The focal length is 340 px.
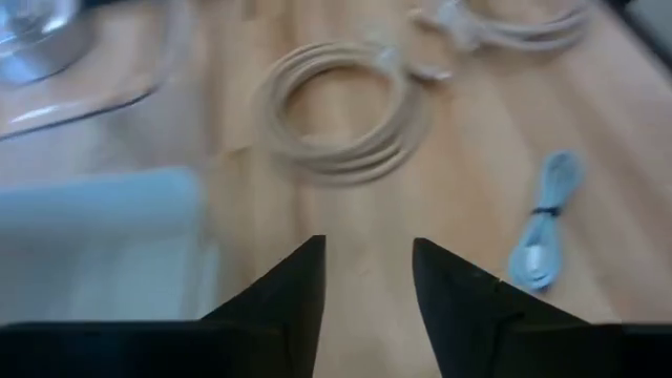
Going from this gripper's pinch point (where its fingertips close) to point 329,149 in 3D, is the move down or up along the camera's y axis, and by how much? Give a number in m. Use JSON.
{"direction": "up", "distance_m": 0.053}

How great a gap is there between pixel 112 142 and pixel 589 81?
1.349 ft

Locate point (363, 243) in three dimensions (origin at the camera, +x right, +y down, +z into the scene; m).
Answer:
(0.017, 0.034, 0.231)

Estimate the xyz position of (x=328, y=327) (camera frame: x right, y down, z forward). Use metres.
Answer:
(-0.007, 0.083, 0.209)

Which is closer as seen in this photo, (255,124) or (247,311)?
(247,311)

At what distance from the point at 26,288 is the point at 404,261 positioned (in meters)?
0.266

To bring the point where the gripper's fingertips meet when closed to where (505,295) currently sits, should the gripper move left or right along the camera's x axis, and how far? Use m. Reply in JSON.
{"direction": "right", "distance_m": 0.023}

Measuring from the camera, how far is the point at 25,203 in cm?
20.3

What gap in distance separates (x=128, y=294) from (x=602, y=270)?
1.004 ft

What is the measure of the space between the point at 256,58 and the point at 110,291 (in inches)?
9.31

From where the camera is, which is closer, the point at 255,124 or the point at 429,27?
the point at 255,124

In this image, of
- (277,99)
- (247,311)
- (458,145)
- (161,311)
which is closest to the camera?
(247,311)

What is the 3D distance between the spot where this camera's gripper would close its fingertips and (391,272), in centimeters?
11.8

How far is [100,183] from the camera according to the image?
19.1 cm

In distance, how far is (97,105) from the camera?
33.1cm

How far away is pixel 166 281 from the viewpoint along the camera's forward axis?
9.10 inches

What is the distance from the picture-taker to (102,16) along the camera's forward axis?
1.341 ft

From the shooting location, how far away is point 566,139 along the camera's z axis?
0.253m

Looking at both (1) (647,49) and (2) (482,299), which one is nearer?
(2) (482,299)

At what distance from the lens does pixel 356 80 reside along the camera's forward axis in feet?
1.015

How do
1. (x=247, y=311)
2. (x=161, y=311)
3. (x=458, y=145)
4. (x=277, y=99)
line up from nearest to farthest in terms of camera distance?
1. (x=247, y=311)
2. (x=161, y=311)
3. (x=458, y=145)
4. (x=277, y=99)

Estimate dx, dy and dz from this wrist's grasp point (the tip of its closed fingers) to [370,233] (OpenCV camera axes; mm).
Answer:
(11, 9, 125)

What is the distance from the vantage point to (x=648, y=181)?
0.229m

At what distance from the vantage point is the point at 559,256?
0.208 m

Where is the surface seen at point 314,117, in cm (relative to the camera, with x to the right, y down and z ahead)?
(-2.1, -6.5, 29.1)

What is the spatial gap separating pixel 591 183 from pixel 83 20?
546 mm

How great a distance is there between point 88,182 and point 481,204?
0.803ft
